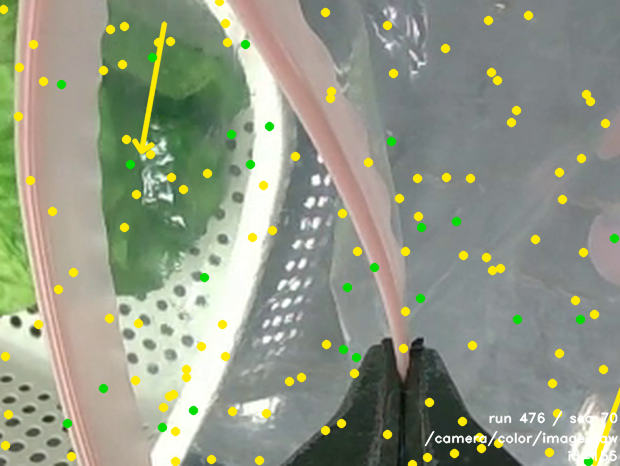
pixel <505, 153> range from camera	34.4 cm
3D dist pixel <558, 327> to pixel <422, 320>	6.0 cm
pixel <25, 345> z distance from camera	43.2 cm
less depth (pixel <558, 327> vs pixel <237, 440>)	pixel <558, 327>
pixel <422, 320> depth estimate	36.5 cm
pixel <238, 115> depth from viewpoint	36.2 cm
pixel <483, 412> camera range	36.0 cm
